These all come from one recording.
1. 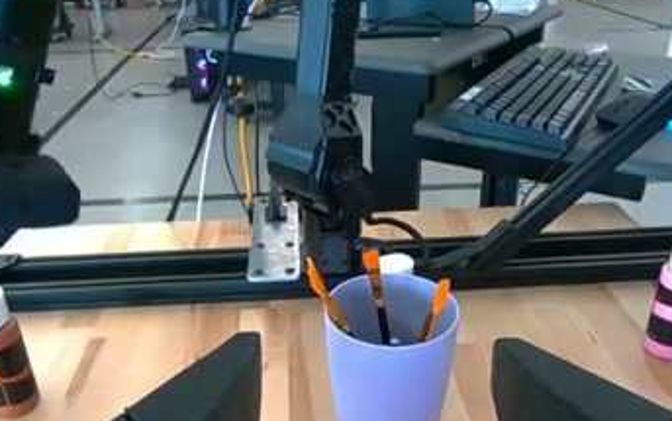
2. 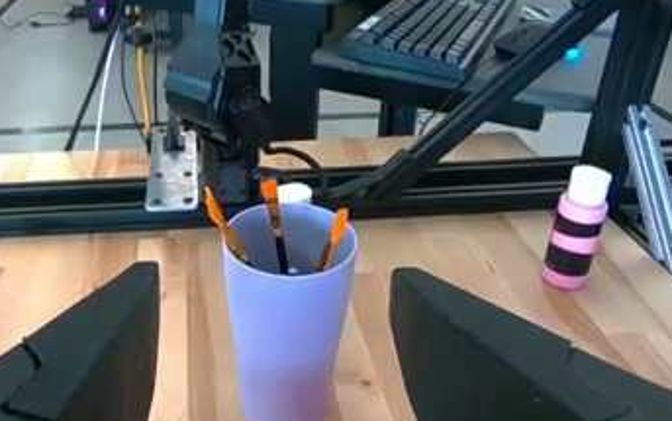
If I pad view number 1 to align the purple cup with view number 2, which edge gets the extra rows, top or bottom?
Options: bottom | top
bottom
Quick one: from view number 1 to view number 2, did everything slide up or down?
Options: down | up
up
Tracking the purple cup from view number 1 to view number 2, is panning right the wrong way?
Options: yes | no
yes
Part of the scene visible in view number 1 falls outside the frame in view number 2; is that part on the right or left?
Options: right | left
left
